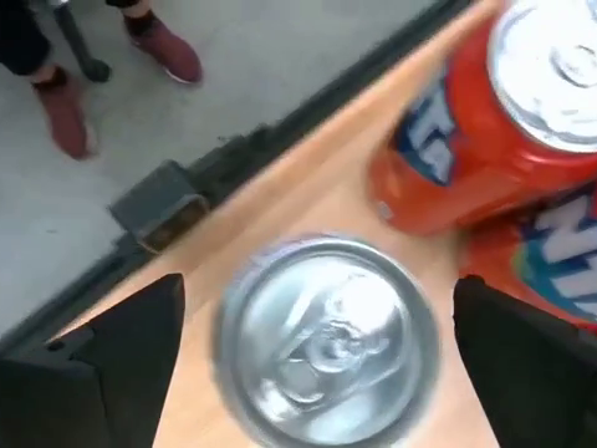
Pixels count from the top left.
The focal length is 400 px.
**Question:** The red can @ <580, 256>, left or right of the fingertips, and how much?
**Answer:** Right by 95 millimeters.

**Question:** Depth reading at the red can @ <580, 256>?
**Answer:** 143 millimeters.

